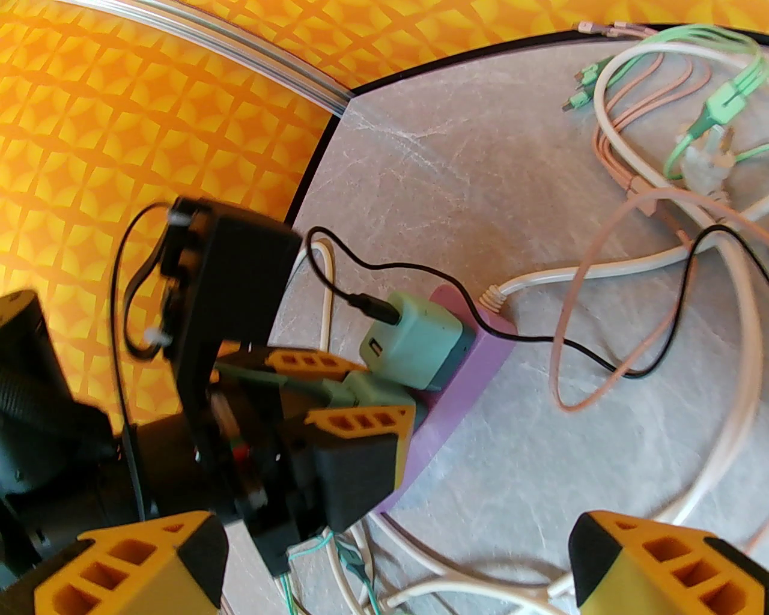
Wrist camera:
Question: Must the jaws be moved left so they line up with the purple power strip? Yes or no?
Answer: no

Question: In this picture, how far from the camera is the teal adapter at [417, 353]? Answer in mm. Use a full sentence.
Answer: The depth at the teal adapter at [417, 353] is 192 mm.

Question: Tell me the along-axis distance from the gripper's tips to the purple power strip. Answer in mm. Use a full sentence.
Answer: Only counting the approach direction, the purple power strip is forward of the fingertip plane by 118 mm.

Question: The teal adapter at [417, 353] is to the right of the end effector, true? Yes or no?
Answer: yes

